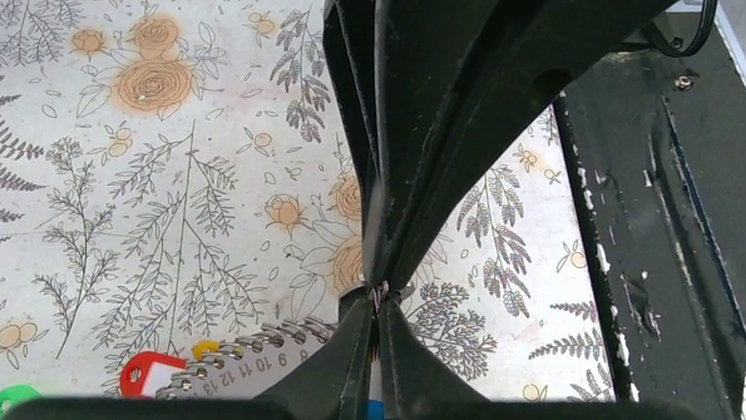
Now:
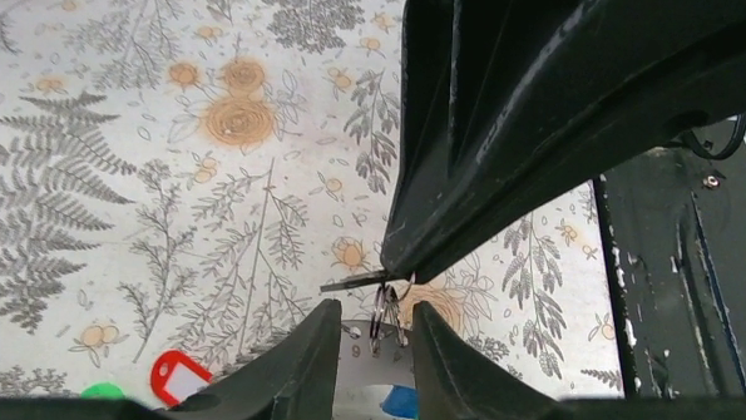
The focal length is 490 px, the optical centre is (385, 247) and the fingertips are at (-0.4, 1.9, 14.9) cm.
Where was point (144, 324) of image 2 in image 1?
[65, 316]
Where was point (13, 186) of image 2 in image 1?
out of view
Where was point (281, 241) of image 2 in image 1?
[209, 208]
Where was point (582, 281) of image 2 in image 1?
[546, 209]
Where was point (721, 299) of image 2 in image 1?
[702, 208]
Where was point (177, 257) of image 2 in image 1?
[96, 240]
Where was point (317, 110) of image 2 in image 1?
[239, 62]
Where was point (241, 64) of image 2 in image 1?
[151, 22]
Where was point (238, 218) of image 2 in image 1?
[160, 189]
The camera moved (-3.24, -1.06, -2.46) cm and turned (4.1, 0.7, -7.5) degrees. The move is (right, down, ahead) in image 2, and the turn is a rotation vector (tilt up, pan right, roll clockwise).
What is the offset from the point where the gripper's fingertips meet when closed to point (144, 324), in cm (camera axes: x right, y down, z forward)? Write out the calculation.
Same point in image 1: (65, 316)
Lens distortion: small
With the camera's turn undone = (65, 316) rotated by (-4.1, -0.7, 7.5) degrees = (45, 309)
Parallax in x = 45 - 144 = -99 px
Pixels from centre = 45 - 385 = -340 px
Depth = (focal length * move right - pixels from centre * move ahead) / parallax = (490 * (-3.24) - (-340) * (-2.46)) / (-99) = (-1587.6 - 836.4) / (-99) = -2424 / (-99) = 24.5 cm
Right of the camera ~ -12.2 cm
Down from the camera ~ 3.9 cm
Offset = (right, down, depth) - fingertips = (-12.2, 3.9, 24.5) - (-0.4, 1.9, 14.9) = (-11.8, 2.0, 9.6) cm
Between the fingers? no
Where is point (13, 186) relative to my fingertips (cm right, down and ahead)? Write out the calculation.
Same point in image 1: out of view, so can't triangulate
Estimated depth ~ 26.5 cm
Right of the camera ~ -20.5 cm
Down from the camera ~ -3.4 cm
Offset = (right, down, depth) - fingertips = (-20.5, -3.4, 26.5) - (-0.4, 1.9, 14.9) = (-20.1, -5.3, 11.6) cm
Between the fingers? no
